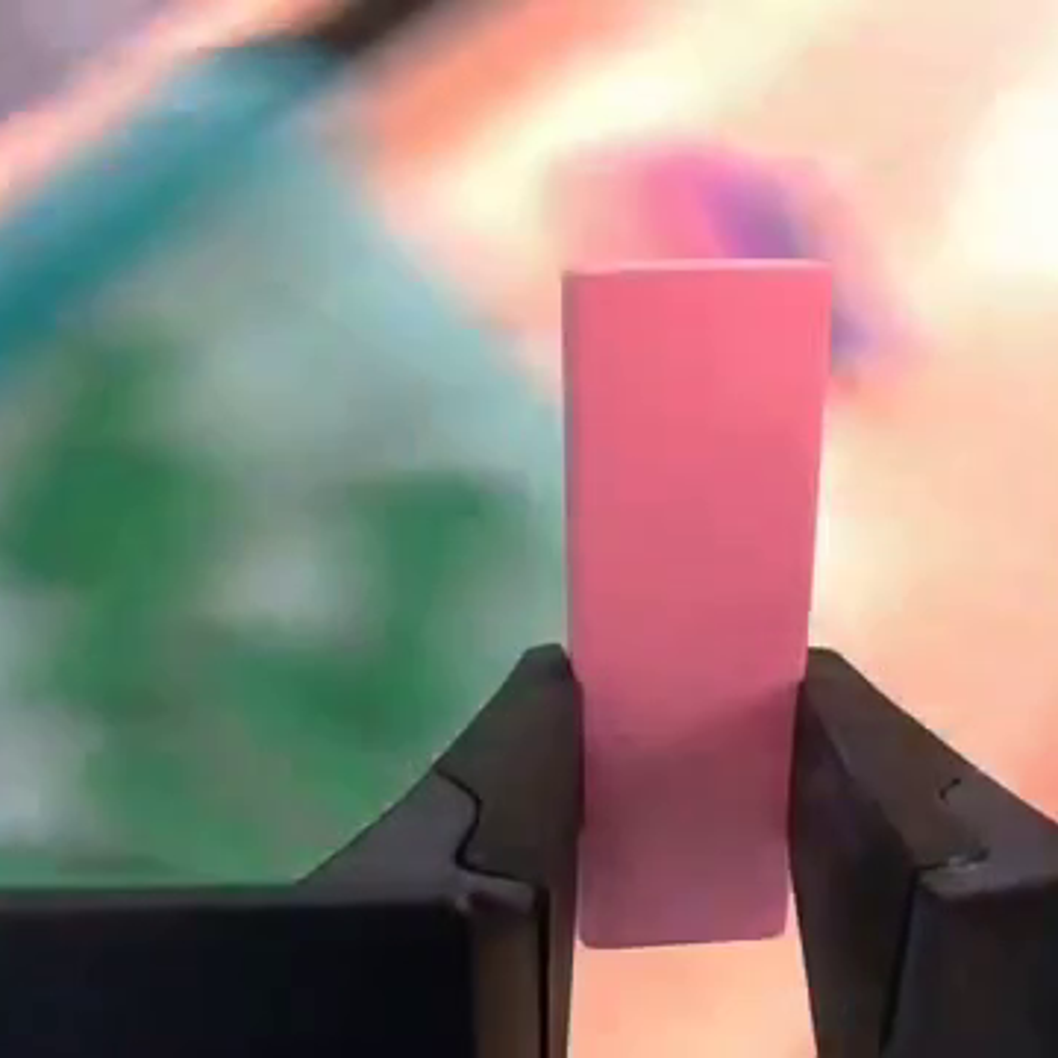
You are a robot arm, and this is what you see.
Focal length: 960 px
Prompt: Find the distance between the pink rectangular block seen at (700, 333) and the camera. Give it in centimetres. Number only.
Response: 8.5

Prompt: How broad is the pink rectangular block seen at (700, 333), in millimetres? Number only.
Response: 23

